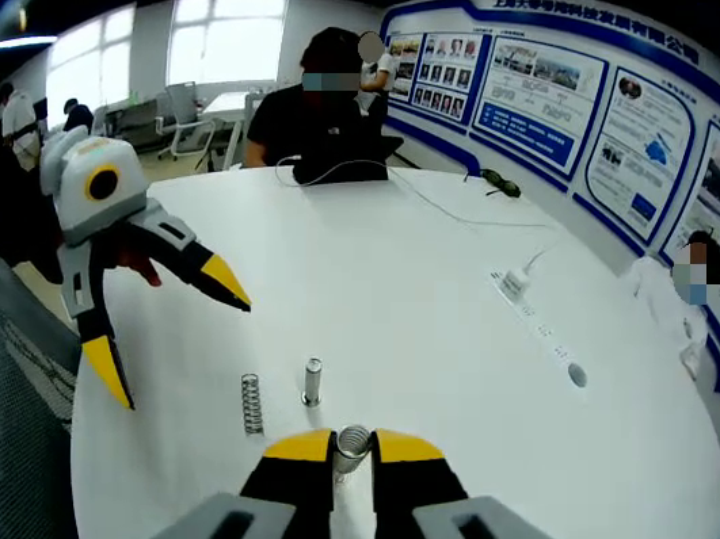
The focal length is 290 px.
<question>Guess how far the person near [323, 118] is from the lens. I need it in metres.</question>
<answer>Roughly 0.781 m.</answer>
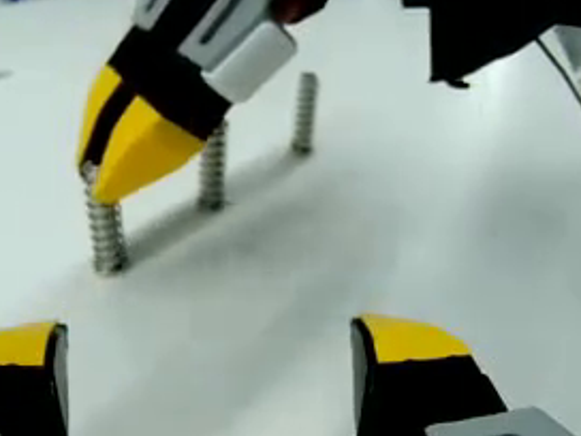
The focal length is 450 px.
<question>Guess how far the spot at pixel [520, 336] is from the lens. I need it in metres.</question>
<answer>Roughly 0.194 m.</answer>
